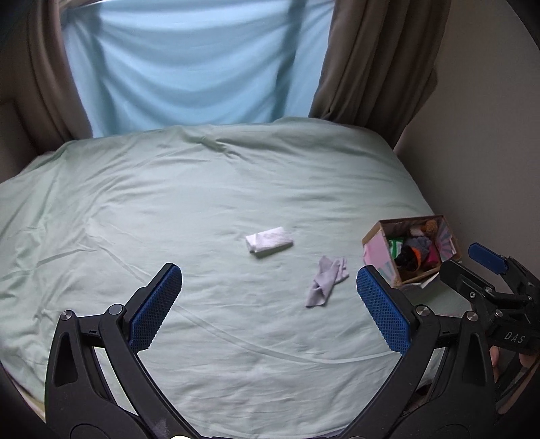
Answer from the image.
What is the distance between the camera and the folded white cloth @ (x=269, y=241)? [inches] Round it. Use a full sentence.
The camera is separated from the folded white cloth @ (x=269, y=241) by 20 in.

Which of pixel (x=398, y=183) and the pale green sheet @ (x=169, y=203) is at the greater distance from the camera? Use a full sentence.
From the camera's viewpoint, the farther of pixel (x=398, y=183) and the pale green sheet @ (x=169, y=203) is pixel (x=398, y=183).

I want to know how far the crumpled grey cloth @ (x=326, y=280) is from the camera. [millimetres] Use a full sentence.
The crumpled grey cloth @ (x=326, y=280) has a depth from the camera of 492 mm.

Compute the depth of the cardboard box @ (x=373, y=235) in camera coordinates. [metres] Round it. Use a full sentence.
Measured from the camera, the cardboard box @ (x=373, y=235) is 0.50 m away.

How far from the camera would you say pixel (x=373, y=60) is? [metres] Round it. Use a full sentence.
The distance between the lens and pixel (x=373, y=60) is 0.66 m.

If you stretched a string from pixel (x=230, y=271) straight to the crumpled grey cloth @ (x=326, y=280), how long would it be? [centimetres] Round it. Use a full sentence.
distance from pixel (x=230, y=271) to the crumpled grey cloth @ (x=326, y=280) is roughly 24 cm

